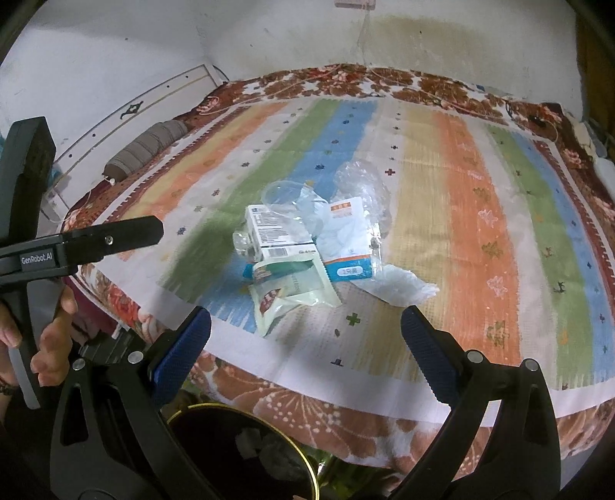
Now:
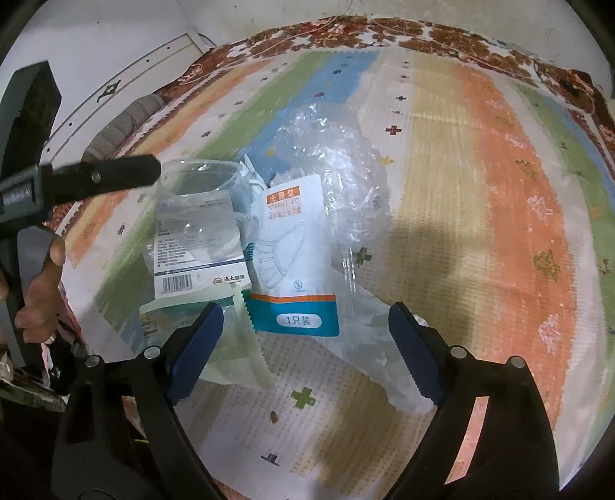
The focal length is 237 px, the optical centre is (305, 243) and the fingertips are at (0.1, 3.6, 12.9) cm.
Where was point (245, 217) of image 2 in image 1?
[310, 220]
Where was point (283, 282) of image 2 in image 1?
[342, 250]
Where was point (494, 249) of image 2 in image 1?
[453, 241]
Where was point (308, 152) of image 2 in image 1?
[354, 185]
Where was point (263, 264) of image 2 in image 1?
[326, 243]
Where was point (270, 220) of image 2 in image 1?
[333, 219]
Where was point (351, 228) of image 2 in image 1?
[374, 225]
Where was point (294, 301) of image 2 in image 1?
[349, 259]
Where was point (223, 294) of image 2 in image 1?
[307, 258]
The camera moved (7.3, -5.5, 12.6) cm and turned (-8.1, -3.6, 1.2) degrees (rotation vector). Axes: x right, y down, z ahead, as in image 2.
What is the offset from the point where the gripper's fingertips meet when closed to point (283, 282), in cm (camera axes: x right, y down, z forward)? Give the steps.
In image 1: (342, 250)
Lens distortion: small
Corrected for the turn = (342, 250) rotated by (8.1, 3.6, -1.2) degrees = (358, 215)
Parallax in x = 358 − 283 = 75 px
Pixels from centre = 358 − 305 = 53 px
Depth = (focal length × move right − pixels from centre × move ahead) / parallax = (237 × 7.3 − 53 × 12.6) / 75 = (1730.1 − 667.8) / 75 = 1062.3 / 75 = 14.2 cm
Right of the camera = (x − centre x) × depth / focal length = (283 − 305) × 14.2 / 237 = -1.3 cm
Down from the camera = (y − centre y) × depth / focal length = (282 − 243) × 14.2 / 237 = 2.3 cm
From the fingertips = (right, down, depth) − fingertips = (-1.3, 2.3, 14.2) − (0.1, 3.6, 12.9) = (-1.4, -1.3, 1.3) cm
Would the fingertips close on that exact spot? maybe
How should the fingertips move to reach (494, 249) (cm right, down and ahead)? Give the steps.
In image 1: (453, 241)
Lens distortion: too large to triangulate
Depth ≈ 15.4 cm
Right of the camera ≈ 16.1 cm
Down from the camera ≈ 0.5 cm
From the fingertips = (right, down, depth) − fingertips = (16.1, 0.5, 15.4) − (0.1, 3.6, 12.9) = (16.0, -3.1, 2.5) cm
Would the fingertips close on that exact spot? no
